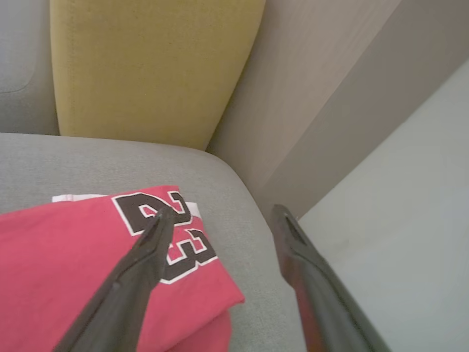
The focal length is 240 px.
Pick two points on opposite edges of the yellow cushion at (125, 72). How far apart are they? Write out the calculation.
True size ≈ 30.9 cm
Opposite edges: (53, 72), (240, 72)
Size in the image = 240 - 53 = 187 px
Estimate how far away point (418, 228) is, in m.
0.42
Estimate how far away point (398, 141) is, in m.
0.43
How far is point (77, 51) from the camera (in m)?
0.34
